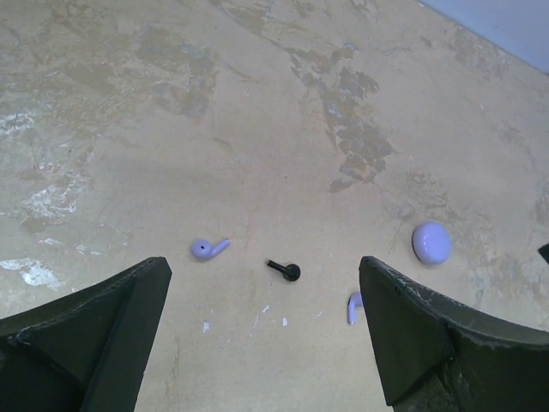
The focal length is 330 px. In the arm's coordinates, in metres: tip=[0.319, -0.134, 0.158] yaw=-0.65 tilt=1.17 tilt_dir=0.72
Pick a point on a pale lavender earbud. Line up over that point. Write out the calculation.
Pale lavender earbud: pixel (202, 251)
Spot straight below the gripper: (192, 285)
Offset right in the picture: about 0.004 m
Offset up in the picture: about 0.027 m
Picture right, in the arm's axes = (cos(yaw), sin(yaw)) = (cos(-0.65), sin(-0.65)) = (0.796, -0.605)
Picture up, in the arm's axes = (-sin(yaw), cos(yaw)) = (0.605, 0.796)
Move = offset right * picture right + offset up * picture up = 0.004 * (0.796, -0.605) + 0.027 * (0.605, 0.796) = (0.020, 0.019) m
Goal = tip + move = (0.319, -0.134) + (0.020, 0.019) = (0.339, -0.115) m
Distance to move = sqrt(0.020^2 + 0.019^2) = 0.028 m
Lined up before the move (within 0.02 m)? 0.028 >= 0.02, so no
